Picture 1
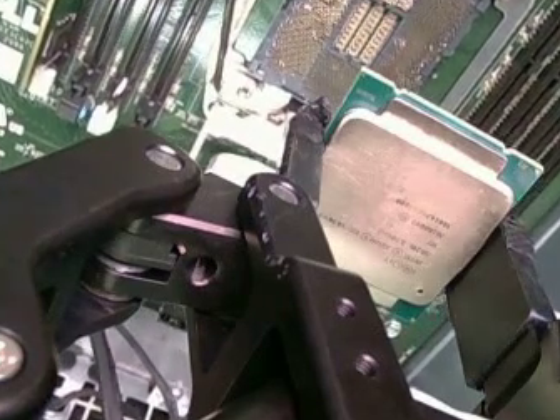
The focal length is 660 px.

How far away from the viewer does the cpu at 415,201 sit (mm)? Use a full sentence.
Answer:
From where the picture was taken, the cpu at 415,201 is about 142 millimeters away.
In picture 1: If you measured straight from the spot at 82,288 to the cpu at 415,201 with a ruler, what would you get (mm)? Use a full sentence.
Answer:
The actual distance between the spot at 82,288 and the cpu at 415,201 is close to 72 millimeters.
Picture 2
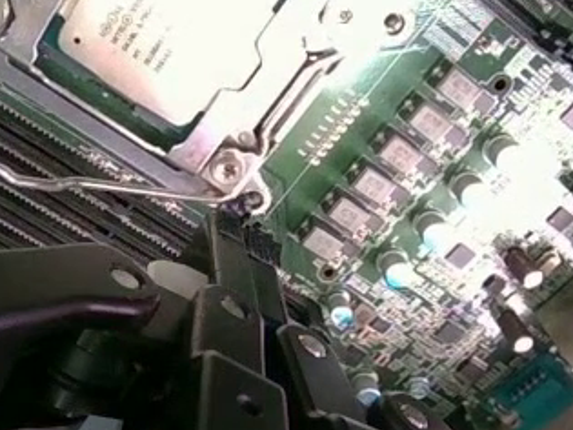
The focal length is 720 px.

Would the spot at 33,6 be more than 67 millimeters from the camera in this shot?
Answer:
yep
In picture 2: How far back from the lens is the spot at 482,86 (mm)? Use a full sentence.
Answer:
The range from the camera to the spot at 482,86 is 193 millimeters.
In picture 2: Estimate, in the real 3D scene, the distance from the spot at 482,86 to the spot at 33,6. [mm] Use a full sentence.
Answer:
The spot at 33,6 lies at a distance from the spot at 482,86 of about 112 millimeters.
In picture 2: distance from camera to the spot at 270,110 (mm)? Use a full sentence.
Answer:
Relative to the camera, the spot at 270,110 sits at a depth of 186 millimeters.
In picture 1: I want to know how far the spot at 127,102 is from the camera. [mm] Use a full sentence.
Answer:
The spot at 127,102 is at a depth of 215 millimeters.
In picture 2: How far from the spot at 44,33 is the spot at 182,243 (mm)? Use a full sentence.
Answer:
As the crow flies, the spot at 182,243 to the spot at 44,33 is 67 millimeters.
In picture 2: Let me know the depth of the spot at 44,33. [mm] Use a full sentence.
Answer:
The range from the camera to the spot at 44,33 is 170 millimeters.
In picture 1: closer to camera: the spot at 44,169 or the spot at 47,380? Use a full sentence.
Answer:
Measured from the camera, the closer of the spot at 44,169 and the spot at 47,380 is the spot at 47,380.
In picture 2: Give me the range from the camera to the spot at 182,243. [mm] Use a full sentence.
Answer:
The camera sees the spot at 182,243 at a depth of 202 millimeters.
